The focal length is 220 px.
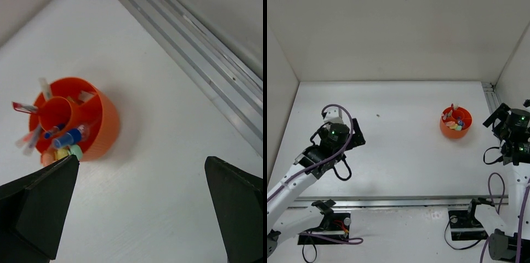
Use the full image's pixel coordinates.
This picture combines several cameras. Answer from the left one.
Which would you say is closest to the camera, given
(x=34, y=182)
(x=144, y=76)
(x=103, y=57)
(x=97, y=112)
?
(x=34, y=182)

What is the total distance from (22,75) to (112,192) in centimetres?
38.1

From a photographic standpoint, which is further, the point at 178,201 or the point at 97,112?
the point at 97,112

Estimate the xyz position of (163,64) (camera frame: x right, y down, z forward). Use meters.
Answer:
(0.066, -0.139, 0.443)

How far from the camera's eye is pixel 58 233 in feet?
0.396

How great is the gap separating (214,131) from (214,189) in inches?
11.01

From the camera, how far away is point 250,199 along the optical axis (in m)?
0.085

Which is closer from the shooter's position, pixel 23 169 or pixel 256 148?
pixel 256 148

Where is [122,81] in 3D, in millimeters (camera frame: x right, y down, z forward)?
(-20, -106, 465)

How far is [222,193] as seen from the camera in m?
0.115

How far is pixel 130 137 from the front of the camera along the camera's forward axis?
0.435m

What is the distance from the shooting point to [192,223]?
37.0cm

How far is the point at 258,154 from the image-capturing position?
359mm

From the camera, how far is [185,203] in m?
0.380

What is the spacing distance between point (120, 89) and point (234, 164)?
26.8cm

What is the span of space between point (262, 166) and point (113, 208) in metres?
0.278

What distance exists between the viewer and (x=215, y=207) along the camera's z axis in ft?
0.418
